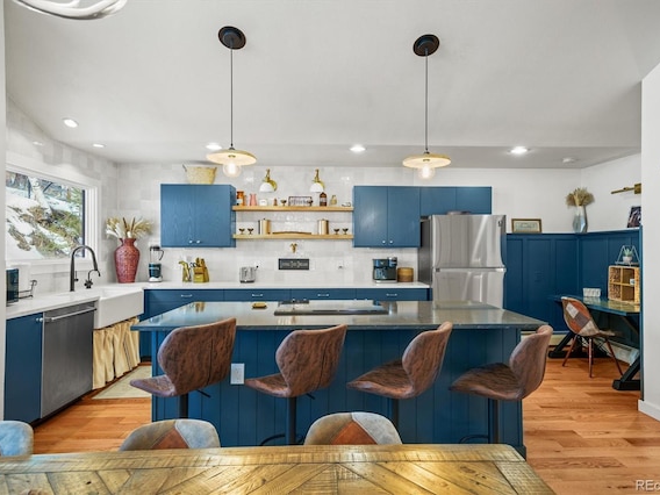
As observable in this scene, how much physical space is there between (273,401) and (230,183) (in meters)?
3.47

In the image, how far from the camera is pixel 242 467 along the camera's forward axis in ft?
3.41

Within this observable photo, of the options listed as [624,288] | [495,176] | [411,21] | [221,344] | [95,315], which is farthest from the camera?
[495,176]

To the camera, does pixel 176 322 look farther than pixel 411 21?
No

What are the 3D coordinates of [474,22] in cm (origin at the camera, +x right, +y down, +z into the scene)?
(110, -171, 289)

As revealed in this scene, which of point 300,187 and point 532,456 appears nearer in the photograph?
point 532,456

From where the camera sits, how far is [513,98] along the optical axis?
3.51m

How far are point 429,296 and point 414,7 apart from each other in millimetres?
3051

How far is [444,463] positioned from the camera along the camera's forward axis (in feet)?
3.44

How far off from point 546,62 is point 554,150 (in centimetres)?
136

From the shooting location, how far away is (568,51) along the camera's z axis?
307cm

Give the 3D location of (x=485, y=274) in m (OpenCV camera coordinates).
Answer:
(1.86, 0.33, 4.54)

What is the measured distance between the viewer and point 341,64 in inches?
127

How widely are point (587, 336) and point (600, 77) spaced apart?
247 centimetres

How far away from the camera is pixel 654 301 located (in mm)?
2930

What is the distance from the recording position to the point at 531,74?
3276mm

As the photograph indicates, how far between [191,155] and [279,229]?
142 cm

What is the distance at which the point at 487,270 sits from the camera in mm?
4559

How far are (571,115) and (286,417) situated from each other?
377 cm

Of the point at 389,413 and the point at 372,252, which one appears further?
the point at 372,252

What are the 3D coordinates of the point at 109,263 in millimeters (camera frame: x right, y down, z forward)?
(-2806, 202, 4954)

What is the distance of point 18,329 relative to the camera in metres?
2.66

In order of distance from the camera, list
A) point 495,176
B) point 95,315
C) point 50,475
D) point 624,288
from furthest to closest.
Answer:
point 495,176 > point 624,288 > point 95,315 > point 50,475
